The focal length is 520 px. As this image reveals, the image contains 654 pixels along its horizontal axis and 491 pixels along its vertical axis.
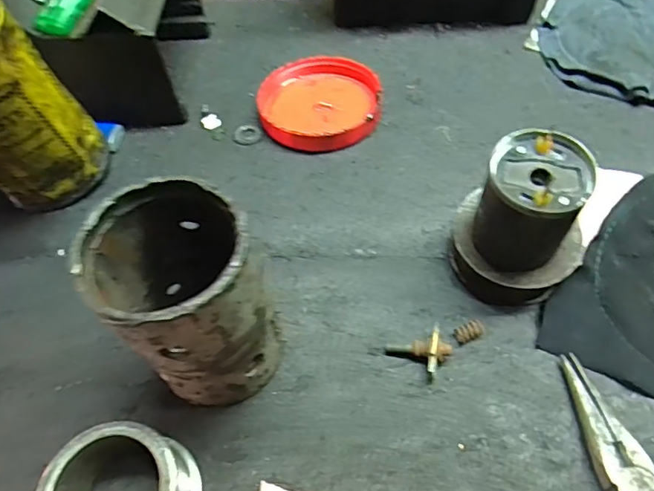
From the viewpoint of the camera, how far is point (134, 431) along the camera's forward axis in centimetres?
23.5

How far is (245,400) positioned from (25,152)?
0.641ft

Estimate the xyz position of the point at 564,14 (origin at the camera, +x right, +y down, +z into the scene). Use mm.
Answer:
(200, -193, 445)

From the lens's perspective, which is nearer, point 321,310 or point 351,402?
point 351,402

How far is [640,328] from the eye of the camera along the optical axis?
271mm

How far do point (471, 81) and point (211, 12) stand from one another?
24.2 cm

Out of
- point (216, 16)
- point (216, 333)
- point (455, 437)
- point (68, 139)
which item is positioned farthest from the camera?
point (216, 16)

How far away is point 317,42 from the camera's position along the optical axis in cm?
45.7

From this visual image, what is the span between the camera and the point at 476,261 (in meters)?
0.288

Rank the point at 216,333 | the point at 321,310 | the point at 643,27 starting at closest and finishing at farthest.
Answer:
the point at 216,333, the point at 321,310, the point at 643,27

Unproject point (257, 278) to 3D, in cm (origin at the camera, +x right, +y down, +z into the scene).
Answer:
(-2.9, 1.4, 21.7)

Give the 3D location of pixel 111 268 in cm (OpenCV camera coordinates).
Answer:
(-9.2, 1.1, 22.7)

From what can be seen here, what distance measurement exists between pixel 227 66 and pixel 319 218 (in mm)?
182

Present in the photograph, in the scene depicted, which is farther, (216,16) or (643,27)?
(216,16)

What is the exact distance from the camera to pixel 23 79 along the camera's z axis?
0.295 meters

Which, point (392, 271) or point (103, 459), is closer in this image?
point (103, 459)

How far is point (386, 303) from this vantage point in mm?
301

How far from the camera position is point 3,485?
26.3 centimetres

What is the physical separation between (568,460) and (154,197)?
226 mm

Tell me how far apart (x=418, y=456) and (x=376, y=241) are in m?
0.134

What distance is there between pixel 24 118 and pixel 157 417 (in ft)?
0.599

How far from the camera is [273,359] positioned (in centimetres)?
26.9

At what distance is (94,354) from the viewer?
29.7cm
